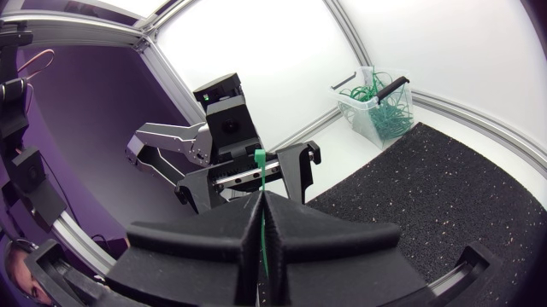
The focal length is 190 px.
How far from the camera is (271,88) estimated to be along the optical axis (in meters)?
0.763

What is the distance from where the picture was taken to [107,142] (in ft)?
4.103

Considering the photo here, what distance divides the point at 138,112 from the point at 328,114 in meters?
2.006

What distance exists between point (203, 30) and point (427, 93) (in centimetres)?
85.3

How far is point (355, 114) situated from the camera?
52.7 cm

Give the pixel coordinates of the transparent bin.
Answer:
(355,124)

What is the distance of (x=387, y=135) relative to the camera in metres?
0.458

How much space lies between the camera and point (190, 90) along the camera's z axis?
0.721 m

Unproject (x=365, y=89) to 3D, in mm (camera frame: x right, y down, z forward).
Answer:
(303, -164, 519)

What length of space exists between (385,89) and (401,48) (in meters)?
0.283

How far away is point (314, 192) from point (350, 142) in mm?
219

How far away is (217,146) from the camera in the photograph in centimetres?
20.9

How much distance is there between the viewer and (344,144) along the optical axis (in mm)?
626

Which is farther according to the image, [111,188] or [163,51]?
[111,188]

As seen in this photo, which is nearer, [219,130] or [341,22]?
[219,130]

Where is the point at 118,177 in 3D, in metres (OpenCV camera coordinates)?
(-1.195, 0.277, 1.232)

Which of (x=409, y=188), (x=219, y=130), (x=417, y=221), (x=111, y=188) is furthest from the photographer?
(x=111, y=188)

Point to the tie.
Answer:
(260,159)

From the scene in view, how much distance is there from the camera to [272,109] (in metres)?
0.797
